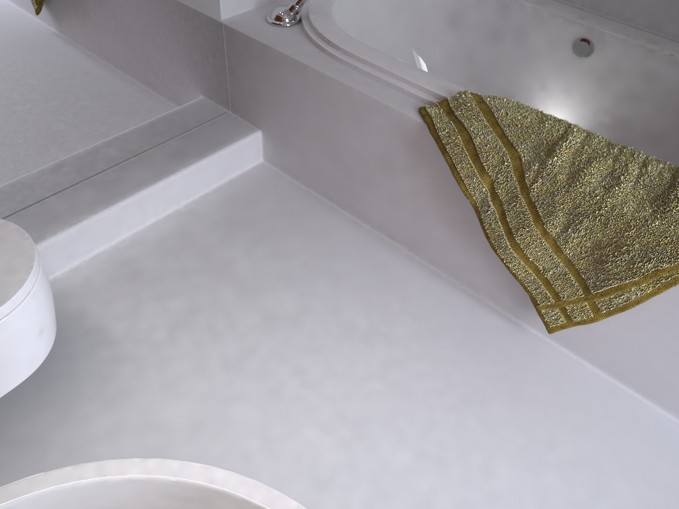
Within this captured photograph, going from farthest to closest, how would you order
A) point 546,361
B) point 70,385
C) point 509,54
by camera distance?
point 509,54
point 546,361
point 70,385

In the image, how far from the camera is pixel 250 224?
188cm

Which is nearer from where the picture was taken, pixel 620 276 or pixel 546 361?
pixel 620 276

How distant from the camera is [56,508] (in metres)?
0.42

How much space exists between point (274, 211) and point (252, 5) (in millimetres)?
694

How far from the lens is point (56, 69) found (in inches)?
60.8

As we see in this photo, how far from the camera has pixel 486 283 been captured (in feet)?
5.48

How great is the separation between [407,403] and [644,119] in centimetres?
129

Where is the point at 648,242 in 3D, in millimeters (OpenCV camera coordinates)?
(652, -26, 1243)

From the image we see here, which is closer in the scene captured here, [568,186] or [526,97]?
[568,186]

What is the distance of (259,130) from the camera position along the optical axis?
2.04 metres

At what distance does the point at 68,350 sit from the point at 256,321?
483 mm

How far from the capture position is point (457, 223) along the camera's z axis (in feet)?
5.33

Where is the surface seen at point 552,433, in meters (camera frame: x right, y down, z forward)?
(0.51, 0.43, 1.41)

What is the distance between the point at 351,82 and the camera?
1.65 meters

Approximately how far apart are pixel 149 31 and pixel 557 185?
3.96ft

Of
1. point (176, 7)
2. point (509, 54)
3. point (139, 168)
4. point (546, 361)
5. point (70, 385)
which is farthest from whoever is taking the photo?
point (509, 54)

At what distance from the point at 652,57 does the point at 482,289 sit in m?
0.95

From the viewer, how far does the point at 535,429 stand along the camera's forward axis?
1419 mm

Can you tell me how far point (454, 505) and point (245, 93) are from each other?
4.66ft

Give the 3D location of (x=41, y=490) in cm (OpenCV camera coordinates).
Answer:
(-20, 16, 40)

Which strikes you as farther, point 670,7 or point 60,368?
point 670,7

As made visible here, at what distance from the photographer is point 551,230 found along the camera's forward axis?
137 centimetres
